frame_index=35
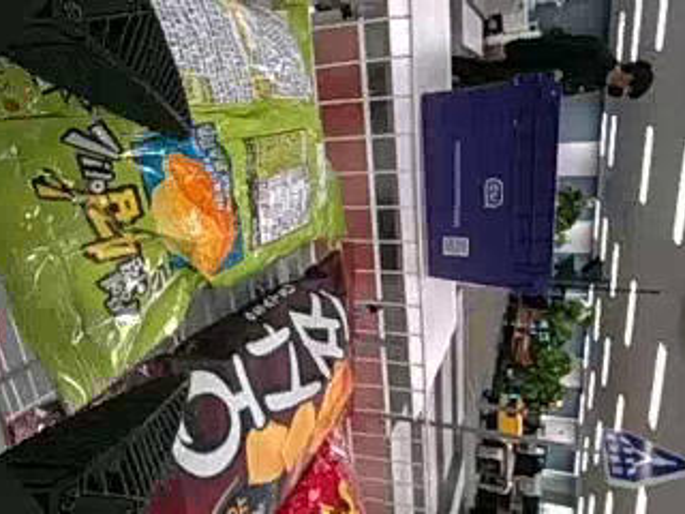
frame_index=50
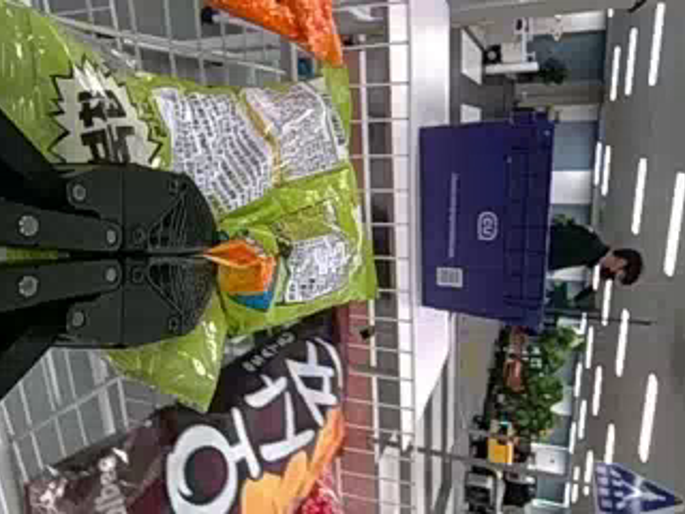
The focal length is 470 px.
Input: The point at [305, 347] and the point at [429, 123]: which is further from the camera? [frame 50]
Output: My answer is the point at [429, 123].
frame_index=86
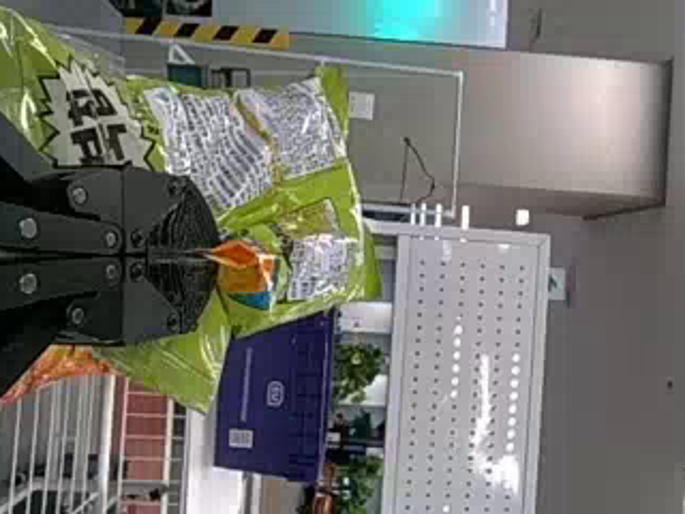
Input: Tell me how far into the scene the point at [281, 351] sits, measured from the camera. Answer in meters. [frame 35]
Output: Approximately 0.27 metres.
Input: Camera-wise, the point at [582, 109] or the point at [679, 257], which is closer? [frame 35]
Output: Closer: the point at [679, 257]
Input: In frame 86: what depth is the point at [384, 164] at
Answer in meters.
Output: Somewhere near 2.24 metres.
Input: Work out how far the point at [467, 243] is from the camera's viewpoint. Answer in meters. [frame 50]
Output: It's about 1.19 metres away.
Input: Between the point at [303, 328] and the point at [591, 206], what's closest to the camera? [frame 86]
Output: The nearer one is the point at [303, 328].
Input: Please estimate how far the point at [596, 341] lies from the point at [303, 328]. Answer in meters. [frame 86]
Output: They're about 2.14 metres apart.
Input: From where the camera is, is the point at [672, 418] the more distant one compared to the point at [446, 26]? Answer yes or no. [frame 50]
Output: yes
